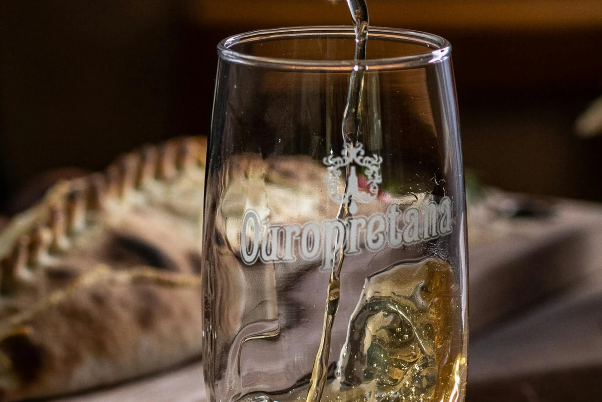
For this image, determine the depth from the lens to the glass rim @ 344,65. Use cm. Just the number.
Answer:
52.0
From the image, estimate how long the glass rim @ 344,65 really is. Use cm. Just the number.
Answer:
6.0
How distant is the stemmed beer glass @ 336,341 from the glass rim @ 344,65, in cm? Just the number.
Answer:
6.9
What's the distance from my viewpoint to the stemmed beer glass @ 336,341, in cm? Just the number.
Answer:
53.1
